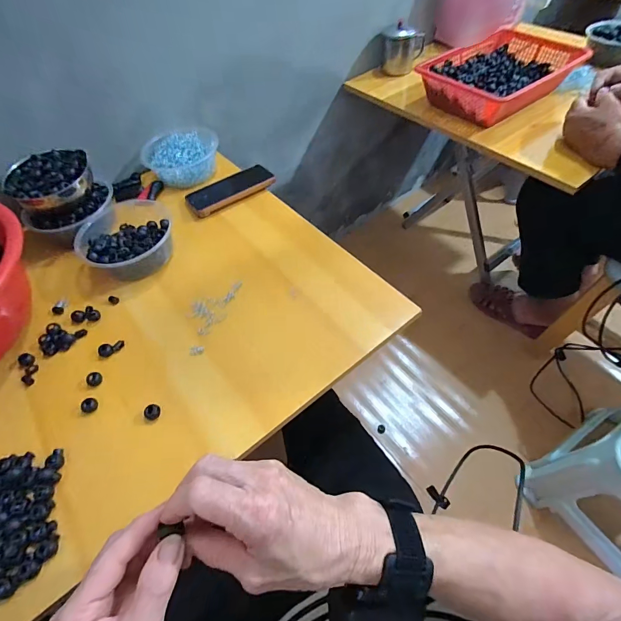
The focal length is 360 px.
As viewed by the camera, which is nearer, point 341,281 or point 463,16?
point 341,281

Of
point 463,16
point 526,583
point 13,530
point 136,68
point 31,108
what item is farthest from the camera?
point 463,16

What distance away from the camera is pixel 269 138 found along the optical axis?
2.941 feet

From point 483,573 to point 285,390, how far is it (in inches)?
10.15

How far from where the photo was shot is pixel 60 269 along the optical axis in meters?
0.590

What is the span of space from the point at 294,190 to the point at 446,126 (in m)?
0.424

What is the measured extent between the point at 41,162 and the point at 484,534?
0.758 m

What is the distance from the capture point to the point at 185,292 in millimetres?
538

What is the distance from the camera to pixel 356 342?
0.470 m

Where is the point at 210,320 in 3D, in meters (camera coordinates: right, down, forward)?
(-0.139, 0.014, 0.500)

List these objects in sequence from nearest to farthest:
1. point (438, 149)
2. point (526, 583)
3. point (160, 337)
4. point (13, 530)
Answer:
point (526, 583)
point (13, 530)
point (160, 337)
point (438, 149)

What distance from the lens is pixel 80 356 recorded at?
47.9 cm

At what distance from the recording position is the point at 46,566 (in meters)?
0.347

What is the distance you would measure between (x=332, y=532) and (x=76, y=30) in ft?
2.637

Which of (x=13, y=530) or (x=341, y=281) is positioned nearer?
(x=13, y=530)

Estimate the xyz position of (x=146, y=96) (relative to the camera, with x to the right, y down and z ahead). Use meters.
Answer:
(-0.325, -0.423, 0.714)

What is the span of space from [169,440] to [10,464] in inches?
6.79

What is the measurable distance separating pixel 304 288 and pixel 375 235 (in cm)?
87.0

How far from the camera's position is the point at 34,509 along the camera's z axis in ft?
1.211

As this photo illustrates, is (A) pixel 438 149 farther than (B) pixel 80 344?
Yes

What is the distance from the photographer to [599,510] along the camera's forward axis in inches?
30.66

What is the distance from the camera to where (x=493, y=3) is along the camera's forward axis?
0.912 metres

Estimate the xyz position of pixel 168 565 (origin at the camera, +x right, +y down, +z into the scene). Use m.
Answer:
(-0.090, 0.161, 0.228)
